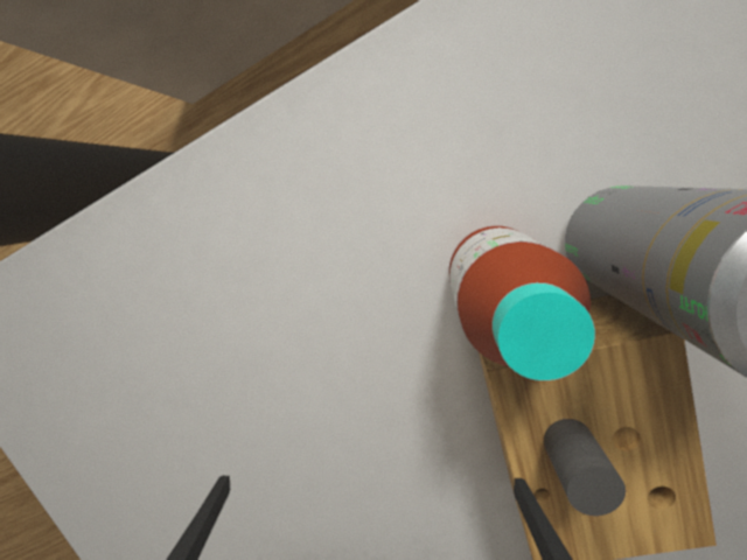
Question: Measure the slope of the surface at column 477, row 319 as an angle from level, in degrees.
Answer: roughly 61 degrees

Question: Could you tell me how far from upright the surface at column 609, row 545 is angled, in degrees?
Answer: roughly 90 degrees

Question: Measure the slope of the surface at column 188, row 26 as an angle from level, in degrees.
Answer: roughly 90 degrees

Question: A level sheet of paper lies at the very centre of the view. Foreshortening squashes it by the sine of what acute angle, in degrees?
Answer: roughly 76 degrees

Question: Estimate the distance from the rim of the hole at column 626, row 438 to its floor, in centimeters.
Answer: roughly 0.3 cm

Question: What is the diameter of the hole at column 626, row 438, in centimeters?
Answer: roughly 1.2 cm

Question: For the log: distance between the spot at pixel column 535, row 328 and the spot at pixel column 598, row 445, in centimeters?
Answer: roughly 7.5 cm

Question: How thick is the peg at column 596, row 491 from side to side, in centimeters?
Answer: roughly 2.1 cm

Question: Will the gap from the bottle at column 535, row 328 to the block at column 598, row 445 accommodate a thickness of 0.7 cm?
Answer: no

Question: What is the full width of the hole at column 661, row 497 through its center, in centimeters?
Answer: roughly 1.2 cm

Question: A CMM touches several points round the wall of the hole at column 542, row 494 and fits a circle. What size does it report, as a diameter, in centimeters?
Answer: roughly 0.7 cm

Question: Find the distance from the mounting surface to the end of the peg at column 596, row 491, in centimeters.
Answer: roughly 3.5 cm

